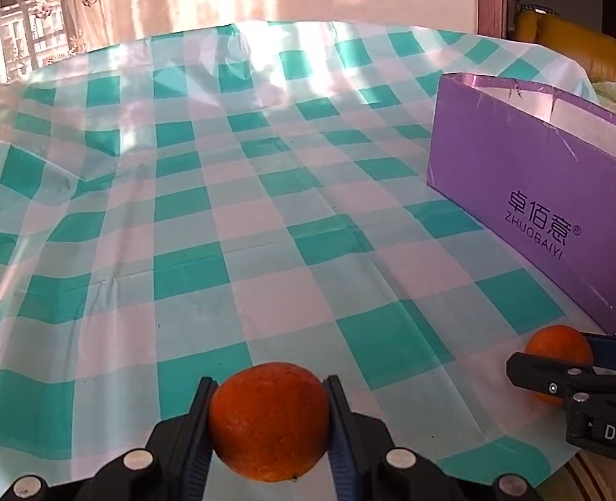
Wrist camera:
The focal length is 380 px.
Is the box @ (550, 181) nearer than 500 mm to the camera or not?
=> yes
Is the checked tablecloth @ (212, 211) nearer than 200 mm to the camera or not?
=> no
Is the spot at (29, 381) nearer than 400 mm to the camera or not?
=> yes
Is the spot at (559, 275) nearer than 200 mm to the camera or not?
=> no
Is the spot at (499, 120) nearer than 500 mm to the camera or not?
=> yes
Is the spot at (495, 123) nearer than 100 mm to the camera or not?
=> no
